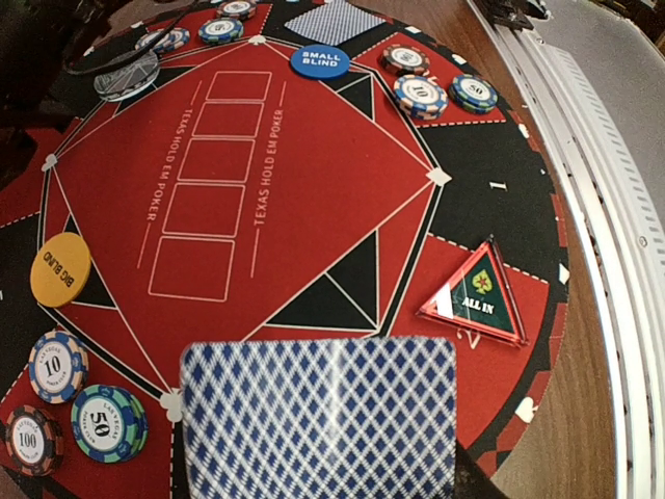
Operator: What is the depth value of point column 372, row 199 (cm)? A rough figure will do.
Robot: ~21 cm
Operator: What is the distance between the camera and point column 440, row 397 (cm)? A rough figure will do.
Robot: ~7 cm
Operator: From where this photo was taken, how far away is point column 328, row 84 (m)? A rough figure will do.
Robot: ~0.24 m
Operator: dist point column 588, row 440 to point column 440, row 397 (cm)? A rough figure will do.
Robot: ~19 cm
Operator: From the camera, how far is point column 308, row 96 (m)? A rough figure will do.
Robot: ~0.24 m
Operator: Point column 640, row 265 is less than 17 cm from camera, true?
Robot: Nope
